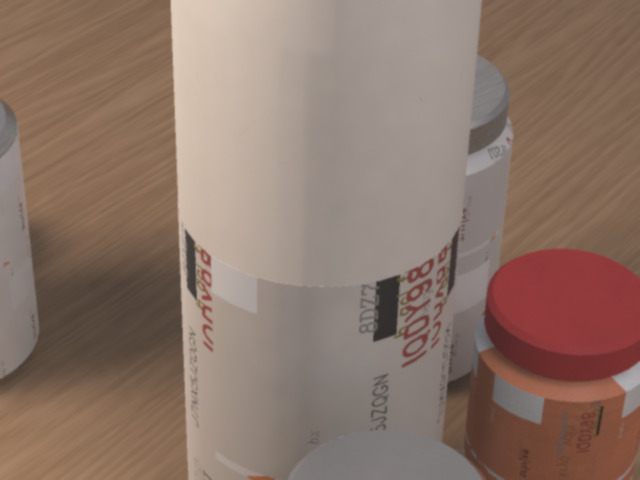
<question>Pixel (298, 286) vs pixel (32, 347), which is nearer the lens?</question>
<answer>Pixel (298, 286).</answer>
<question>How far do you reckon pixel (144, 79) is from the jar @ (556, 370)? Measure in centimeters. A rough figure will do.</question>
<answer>39 cm.</answer>
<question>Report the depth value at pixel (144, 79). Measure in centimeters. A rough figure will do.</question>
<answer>86 cm.</answer>
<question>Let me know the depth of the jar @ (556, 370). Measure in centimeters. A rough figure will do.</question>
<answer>53 cm.</answer>
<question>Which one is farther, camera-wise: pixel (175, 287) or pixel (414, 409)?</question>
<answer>Pixel (175, 287).</answer>
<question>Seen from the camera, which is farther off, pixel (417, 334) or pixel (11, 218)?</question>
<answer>Pixel (11, 218).</answer>
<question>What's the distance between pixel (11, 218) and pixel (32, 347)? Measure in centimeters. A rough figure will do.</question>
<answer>7 cm.</answer>
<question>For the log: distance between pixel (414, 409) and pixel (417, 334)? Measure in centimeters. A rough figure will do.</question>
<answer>3 cm.</answer>
